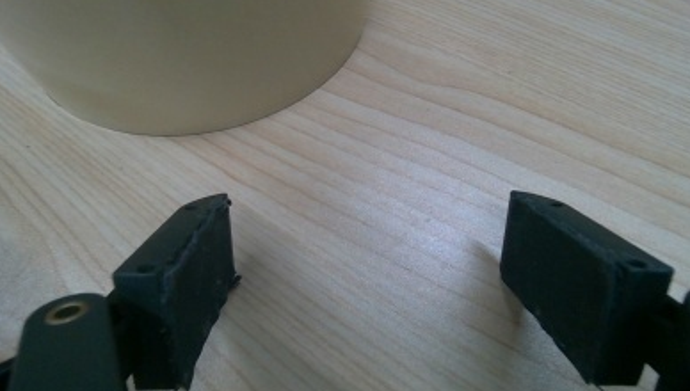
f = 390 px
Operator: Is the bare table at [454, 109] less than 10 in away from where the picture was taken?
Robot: Yes
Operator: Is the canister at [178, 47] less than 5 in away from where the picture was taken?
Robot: Yes
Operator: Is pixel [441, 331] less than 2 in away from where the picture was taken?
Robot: No
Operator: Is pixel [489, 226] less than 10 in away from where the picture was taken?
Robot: Yes
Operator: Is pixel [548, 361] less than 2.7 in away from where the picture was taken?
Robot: No
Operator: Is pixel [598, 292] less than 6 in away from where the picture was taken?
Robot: Yes
